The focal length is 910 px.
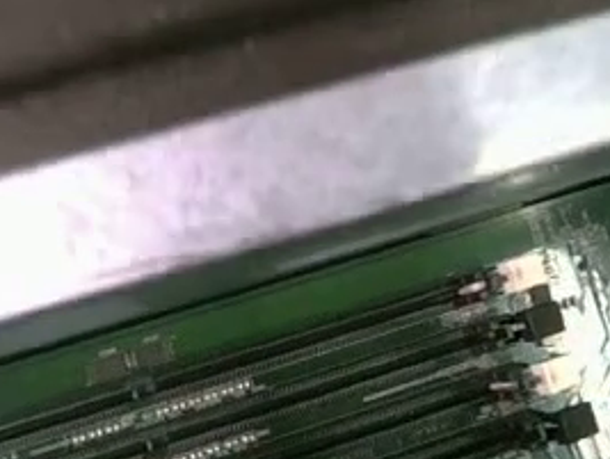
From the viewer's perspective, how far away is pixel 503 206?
0.631 ft

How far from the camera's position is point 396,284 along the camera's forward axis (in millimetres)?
191

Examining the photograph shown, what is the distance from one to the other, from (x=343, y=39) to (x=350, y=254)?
5.82 inches

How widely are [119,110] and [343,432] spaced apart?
0.496 ft

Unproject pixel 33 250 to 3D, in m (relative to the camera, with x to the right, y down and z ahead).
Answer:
(-0.012, 0.001, 0.042)

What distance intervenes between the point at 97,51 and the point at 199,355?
0.149 meters

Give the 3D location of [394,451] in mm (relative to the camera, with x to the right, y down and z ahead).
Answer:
(18, 45, 186)

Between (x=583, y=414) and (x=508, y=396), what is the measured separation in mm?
16

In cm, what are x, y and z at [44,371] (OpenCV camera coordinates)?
(-5.2, 2.8, 18.5)

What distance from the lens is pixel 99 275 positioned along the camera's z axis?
4.2cm

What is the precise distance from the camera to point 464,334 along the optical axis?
18.9cm

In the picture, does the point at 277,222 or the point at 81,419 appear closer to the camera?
the point at 277,222

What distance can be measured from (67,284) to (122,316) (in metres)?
0.148

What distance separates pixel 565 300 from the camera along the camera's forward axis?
0.640 ft

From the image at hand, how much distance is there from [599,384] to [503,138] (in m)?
0.162

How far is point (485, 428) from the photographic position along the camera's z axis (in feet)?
0.617

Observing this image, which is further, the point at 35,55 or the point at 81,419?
the point at 81,419

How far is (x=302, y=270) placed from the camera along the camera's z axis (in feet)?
0.626

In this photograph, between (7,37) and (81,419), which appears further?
(81,419)

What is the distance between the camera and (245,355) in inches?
7.38

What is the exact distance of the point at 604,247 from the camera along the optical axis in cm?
19.8
